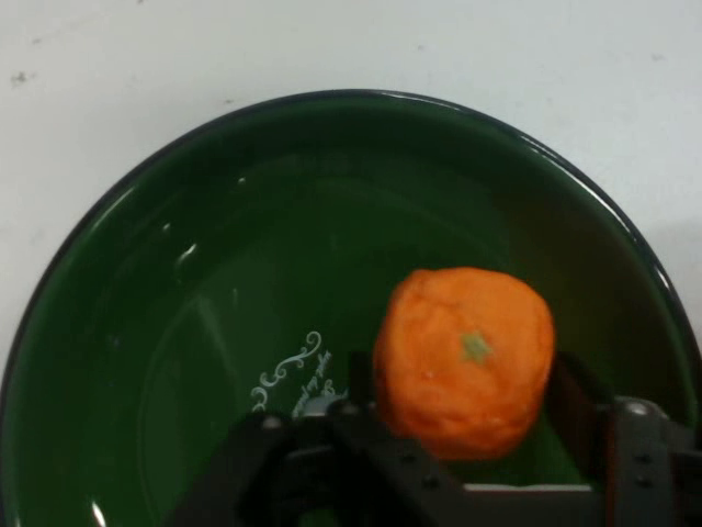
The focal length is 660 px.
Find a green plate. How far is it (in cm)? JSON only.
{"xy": [211, 295], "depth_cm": 25.0}
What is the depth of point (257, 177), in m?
0.251
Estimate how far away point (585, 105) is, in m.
0.257
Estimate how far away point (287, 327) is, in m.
0.245
